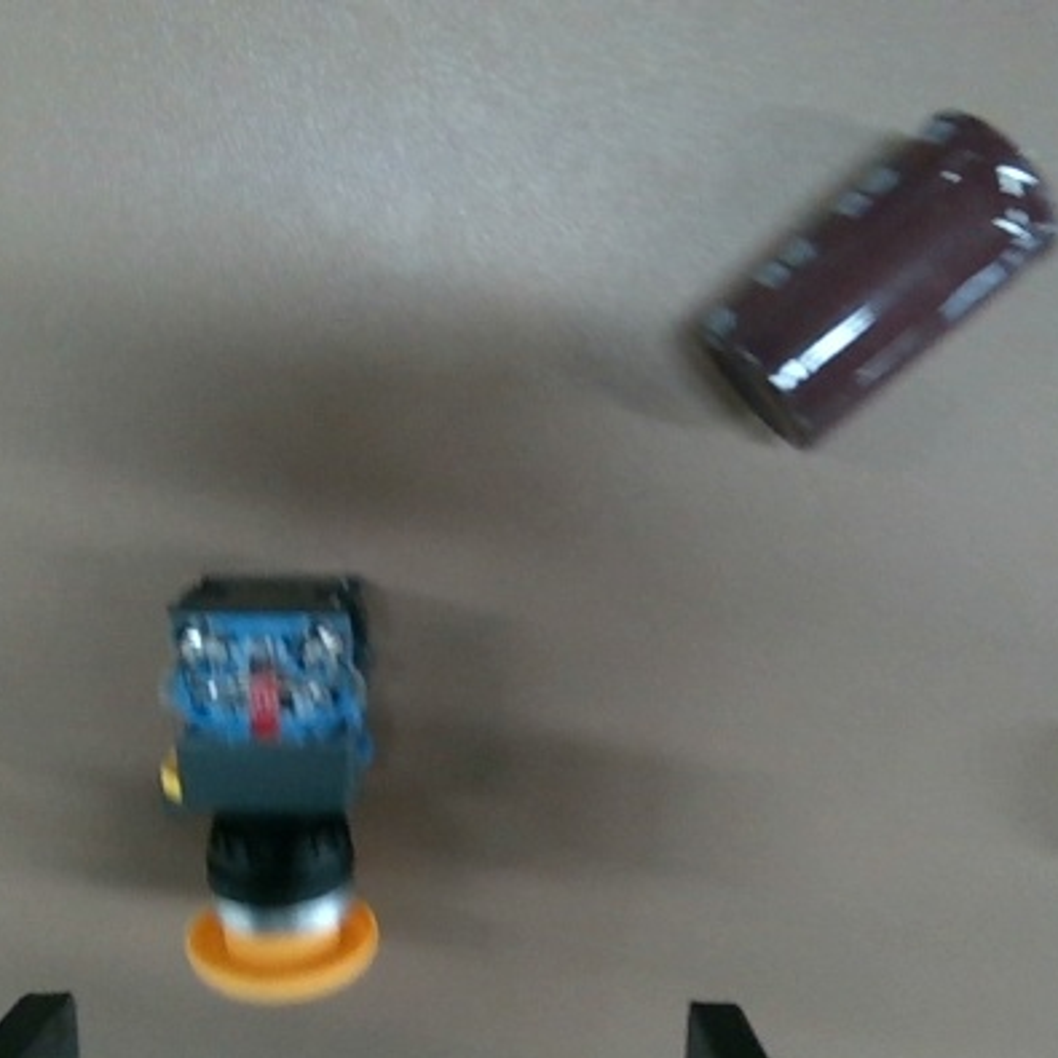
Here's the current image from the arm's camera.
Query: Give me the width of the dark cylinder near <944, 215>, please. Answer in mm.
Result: The dark cylinder near <944, 215> is roughly 28 mm across.
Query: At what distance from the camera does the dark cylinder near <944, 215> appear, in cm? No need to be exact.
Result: Along the camera's viewing axis, the dark cylinder near <944, 215> is 16 cm out.
